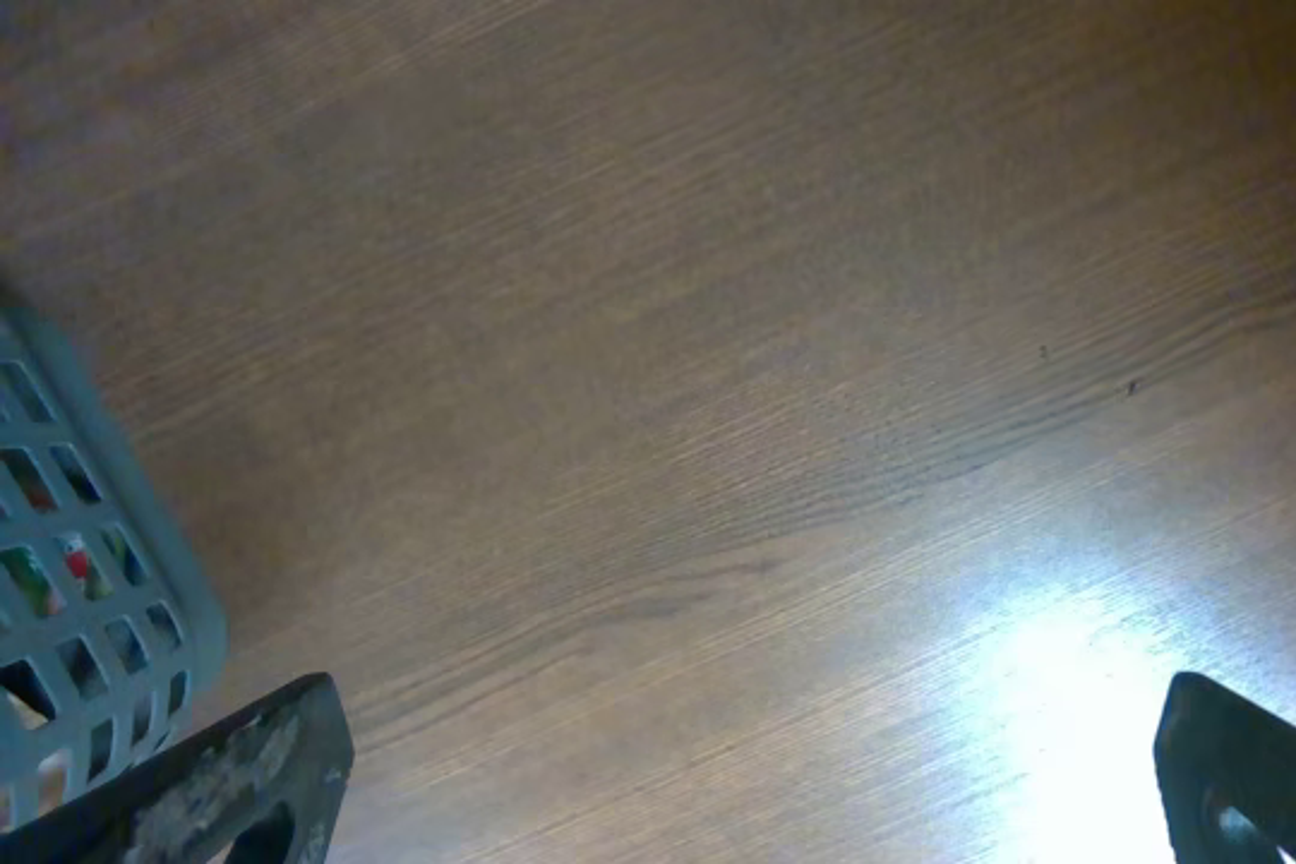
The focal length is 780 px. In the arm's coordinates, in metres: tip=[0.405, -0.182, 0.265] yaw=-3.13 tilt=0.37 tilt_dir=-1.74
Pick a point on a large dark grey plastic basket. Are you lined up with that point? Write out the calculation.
Large dark grey plastic basket: at (114, 692)
Going straight down, the gripper lands at: (723, 467)
Error right in the image: about -0.215 m
Error up in the image: about -0.071 m
Image right, in the arm's axes = (cos(yaw), sin(yaw)) = (cos(-3.13), sin(-3.13)) = (-1.000, -0.012)
Image up, in the arm's axes = (-sin(yaw), cos(yaw)) = (0.012, -1.000)
Move = error right * image right + error up * image up = -0.215 * (-1.000, -0.012) + (-0.071) * (0.012, -1.000) = (0.214, 0.074) m
Target = tip + move = (0.405, -0.182) + (0.214, 0.074) = (0.619, -0.108) m
Distance to move = sqrt(0.214^2 + 0.074^2) = 0.226 m
Lined up (within 0.02 m)? 0.226 >= 0.02, so no
